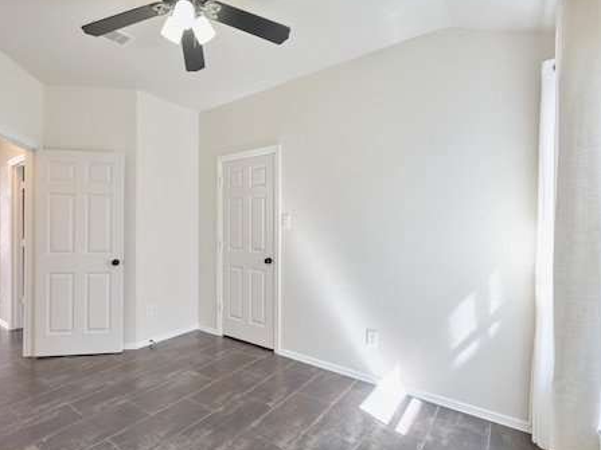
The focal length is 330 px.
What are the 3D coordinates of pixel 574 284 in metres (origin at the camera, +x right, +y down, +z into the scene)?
(0.91, 0.20, 1.27)

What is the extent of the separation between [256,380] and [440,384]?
138cm

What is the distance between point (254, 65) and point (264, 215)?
1411 mm

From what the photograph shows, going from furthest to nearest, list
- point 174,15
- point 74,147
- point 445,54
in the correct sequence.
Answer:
point 74,147
point 445,54
point 174,15

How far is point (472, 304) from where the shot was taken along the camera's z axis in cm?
246

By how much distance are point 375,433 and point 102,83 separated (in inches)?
147

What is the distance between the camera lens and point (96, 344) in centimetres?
299

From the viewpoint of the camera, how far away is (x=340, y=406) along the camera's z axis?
243 cm

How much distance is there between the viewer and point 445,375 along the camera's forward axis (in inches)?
99.9

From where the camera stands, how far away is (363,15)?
229 cm

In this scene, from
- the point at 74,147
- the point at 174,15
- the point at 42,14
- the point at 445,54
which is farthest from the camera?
the point at 74,147

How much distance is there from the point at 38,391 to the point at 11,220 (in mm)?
2311

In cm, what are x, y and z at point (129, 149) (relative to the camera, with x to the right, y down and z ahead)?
(-180, -78, 323)

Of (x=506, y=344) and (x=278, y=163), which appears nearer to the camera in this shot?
(x=506, y=344)

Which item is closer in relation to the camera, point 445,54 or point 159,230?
point 445,54

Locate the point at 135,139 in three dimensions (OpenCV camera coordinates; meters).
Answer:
(-1.74, -0.90, 3.23)

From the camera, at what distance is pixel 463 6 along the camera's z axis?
86.6 inches

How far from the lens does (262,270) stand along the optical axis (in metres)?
3.43

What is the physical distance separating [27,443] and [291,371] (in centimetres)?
193

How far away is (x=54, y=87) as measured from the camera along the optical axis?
297 cm

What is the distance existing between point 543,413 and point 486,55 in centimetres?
223

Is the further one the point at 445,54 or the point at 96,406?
the point at 445,54

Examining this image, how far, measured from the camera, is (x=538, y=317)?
2154 millimetres
